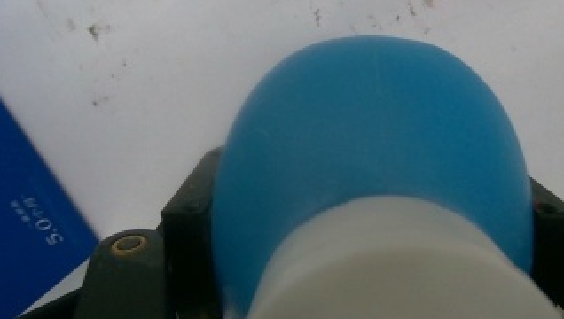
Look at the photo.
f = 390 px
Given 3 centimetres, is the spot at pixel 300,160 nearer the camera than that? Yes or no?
No
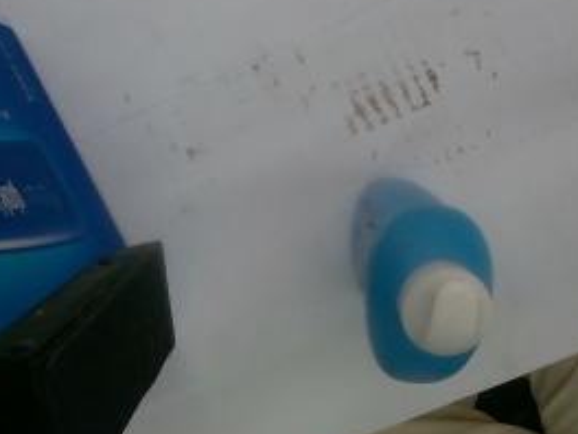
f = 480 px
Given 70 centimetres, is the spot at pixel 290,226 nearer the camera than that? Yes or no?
Yes
